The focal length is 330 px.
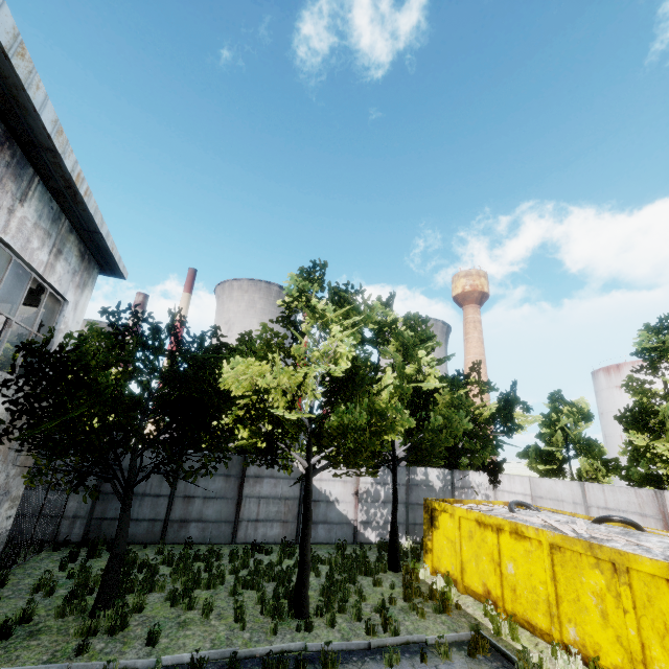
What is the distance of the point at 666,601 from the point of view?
640 cm

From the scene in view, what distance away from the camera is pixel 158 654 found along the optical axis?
6852 mm

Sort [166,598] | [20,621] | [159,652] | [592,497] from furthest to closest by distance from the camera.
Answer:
[592,497] → [166,598] → [20,621] → [159,652]

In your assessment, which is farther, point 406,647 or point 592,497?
point 592,497

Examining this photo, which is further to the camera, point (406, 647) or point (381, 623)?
point (381, 623)

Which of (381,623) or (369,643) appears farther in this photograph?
(381,623)

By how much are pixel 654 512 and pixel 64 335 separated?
70.9 ft

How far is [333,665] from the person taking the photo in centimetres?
679

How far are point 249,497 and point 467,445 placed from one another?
41.3ft

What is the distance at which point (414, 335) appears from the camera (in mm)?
15297

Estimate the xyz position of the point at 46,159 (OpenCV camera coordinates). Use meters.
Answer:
(-6.64, -4.04, 7.71)

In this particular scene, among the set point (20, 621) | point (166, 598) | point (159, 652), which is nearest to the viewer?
point (159, 652)

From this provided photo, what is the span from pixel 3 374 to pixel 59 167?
5.15m

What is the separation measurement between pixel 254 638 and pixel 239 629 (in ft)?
1.55

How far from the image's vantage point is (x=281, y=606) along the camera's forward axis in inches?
353

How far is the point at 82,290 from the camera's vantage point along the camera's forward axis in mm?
11234

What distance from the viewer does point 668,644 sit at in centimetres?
627

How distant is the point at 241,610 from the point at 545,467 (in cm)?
1917

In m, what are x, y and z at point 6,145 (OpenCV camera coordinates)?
(-6.81, -3.92, 6.95)

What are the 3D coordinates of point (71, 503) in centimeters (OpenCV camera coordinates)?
(-1066, 684, 1356)

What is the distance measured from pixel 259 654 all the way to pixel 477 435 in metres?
15.3

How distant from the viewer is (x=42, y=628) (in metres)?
7.44

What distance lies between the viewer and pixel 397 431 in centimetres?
972
